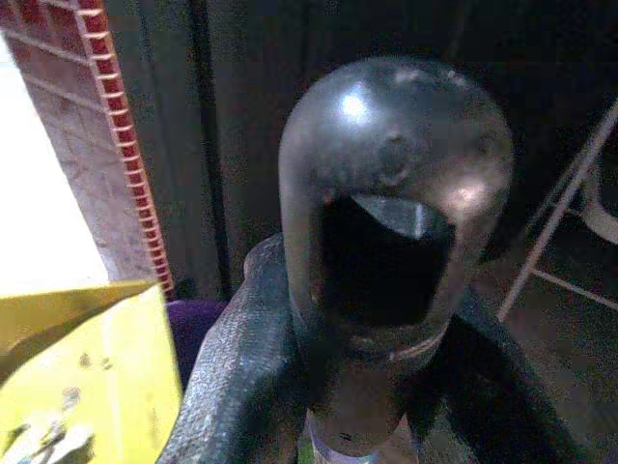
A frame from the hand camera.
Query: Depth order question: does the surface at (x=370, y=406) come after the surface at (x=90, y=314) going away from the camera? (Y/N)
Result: N
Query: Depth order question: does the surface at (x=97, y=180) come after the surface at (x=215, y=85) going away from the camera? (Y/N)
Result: Y
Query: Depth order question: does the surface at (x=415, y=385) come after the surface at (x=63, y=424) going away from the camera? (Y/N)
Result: N
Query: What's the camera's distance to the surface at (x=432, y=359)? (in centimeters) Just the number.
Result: 6.8
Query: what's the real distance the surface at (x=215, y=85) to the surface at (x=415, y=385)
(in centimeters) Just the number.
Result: 48.4
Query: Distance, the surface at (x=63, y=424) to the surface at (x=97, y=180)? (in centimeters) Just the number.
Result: 32.8
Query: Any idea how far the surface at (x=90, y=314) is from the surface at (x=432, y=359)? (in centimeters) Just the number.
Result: 59.9
